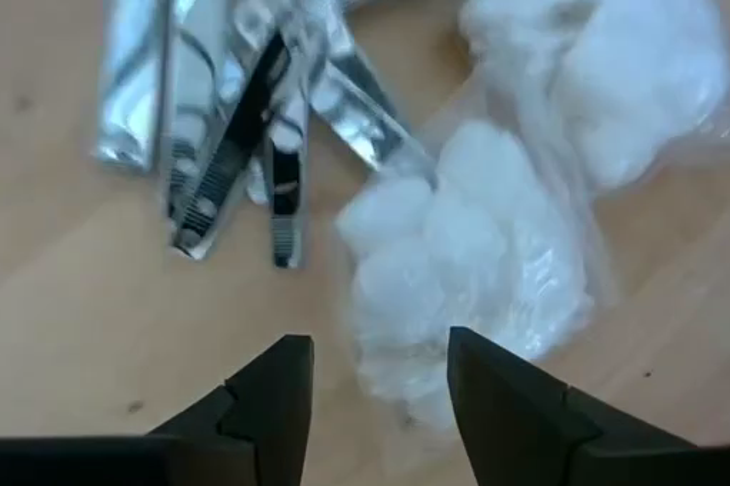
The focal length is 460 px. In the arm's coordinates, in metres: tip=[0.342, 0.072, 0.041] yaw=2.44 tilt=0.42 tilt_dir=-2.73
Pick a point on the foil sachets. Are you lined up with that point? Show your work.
Foil sachets: at (232, 116)
Spot straight below the gripper: (340, 323)
Error right in the picture ≈ -0.035 m
Error up in the picture ≈ 0.065 m
Picture right, in the arm's axes = (cos(yaw), sin(yaw)) = (cos(2.44), sin(2.44)) = (-0.764, 0.645)
Picture up, in the arm's axes = (-sin(yaw), cos(yaw)) = (-0.645, -0.764)
Move = error right × picture right + error up × picture up = -0.035 × (-0.764, 0.645) + 0.065 × (-0.645, -0.764) = (-0.015, -0.072) m
New position = tip + move = (0.342, 0.072) + (-0.015, -0.072) = (0.327, 0.000) m
Distance to move = √((-0.015)² + (-0.072)²) = 0.074 m
Lined up (within 0.02 m)? 0.074 ≥ 0.02, so no
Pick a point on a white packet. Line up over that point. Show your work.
White packet: at (475, 279)
Spot straight below the gripper: (340, 323)
Error right in the picture ≈ 0.035 m
Error up in the picture ≈ 0.015 m
Picture right, in the arm's axes = (cos(yaw), sin(yaw)) = (cos(2.44), sin(2.44)) = (-0.764, 0.645)
Picture up, in the arm's axes = (-sin(yaw), cos(yaw)) = (-0.645, -0.764)
Move = error right × picture right + error up × picture up = 0.035 × (-0.764, 0.645) + 0.015 × (-0.645, -0.764) = (-0.036, 0.011) m
New position = tip + move = (0.342, 0.072) + (-0.036, 0.011) = (0.306, 0.083) m
Distance to move = √((-0.036)² + 0.011²) = 0.038 m
Lined up before the move (within 0.02 m)? 0.038 ≥ 0.02, so no
